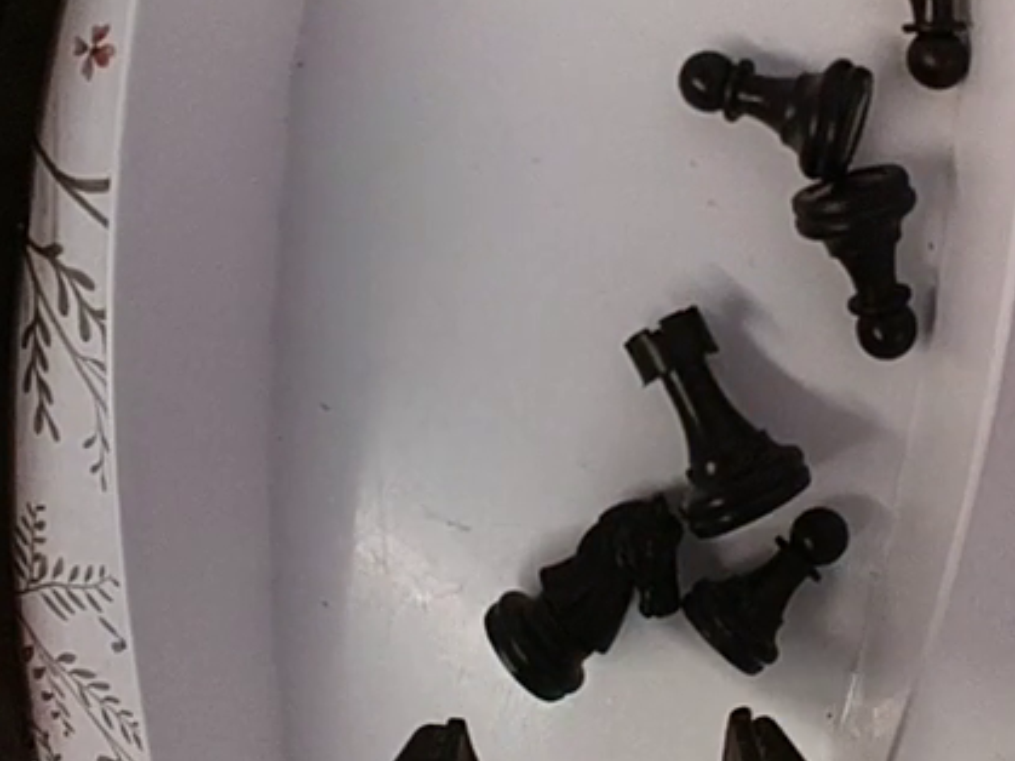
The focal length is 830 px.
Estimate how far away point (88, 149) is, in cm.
13.2
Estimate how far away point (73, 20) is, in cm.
13.0
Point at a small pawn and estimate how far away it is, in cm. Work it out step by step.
Location: (737, 611)
Endpoints: (708, 641), (844, 551)
Size in pixels = √((844 − 708)² + (641 − 551)²) = 163 px
True size ≈ 2.2 cm
Distance = focal length × true size ÷ size in pixels = 830 × 2.2 ÷ 163 = 11.2 cm
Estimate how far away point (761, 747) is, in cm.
8.3
